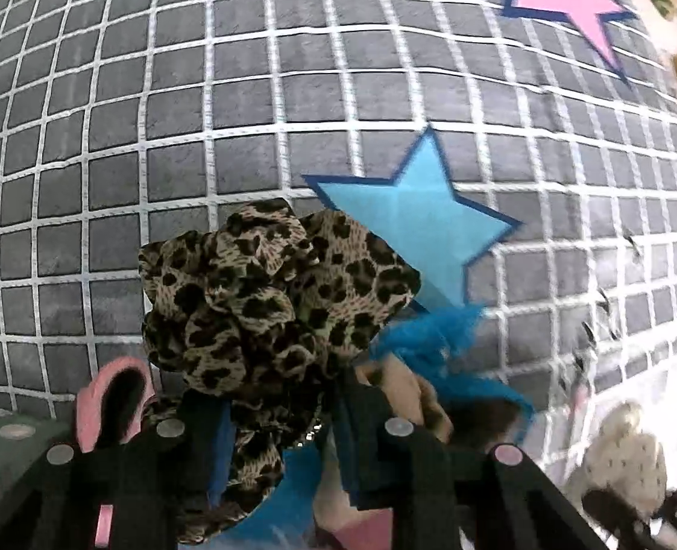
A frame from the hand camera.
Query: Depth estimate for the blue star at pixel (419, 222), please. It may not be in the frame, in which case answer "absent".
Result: Roughly 19.4 centimetres.
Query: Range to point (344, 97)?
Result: Roughly 19.2 centimetres.
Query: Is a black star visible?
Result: Nope.
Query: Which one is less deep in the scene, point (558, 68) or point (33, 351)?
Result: Point (33, 351).
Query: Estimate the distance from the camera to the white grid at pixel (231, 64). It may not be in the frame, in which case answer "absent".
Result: Roughly 18.6 centimetres.
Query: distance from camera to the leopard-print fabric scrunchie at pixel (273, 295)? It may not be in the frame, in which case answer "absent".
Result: Roughly 9.1 centimetres.
